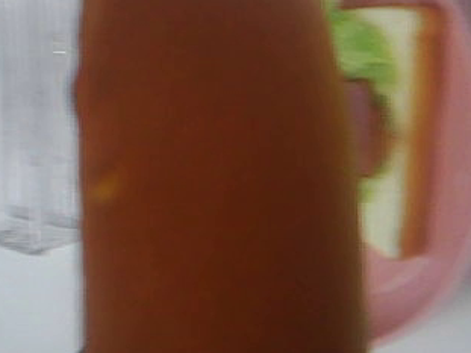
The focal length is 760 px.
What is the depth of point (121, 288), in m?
0.069
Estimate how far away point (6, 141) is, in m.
0.604
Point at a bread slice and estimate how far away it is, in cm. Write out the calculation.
Position in the image: (396, 196)
Edges: (394, 6), (410, 257)
Apparent span = sqrt((410 - 394)**2 + (257 - 6)**2) = 252 px
True span ~ 10.9 cm
Depth = focal length * true span / apparent span = 760 * 10.9 / 252 = 32.9 cm
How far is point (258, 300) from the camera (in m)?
0.069
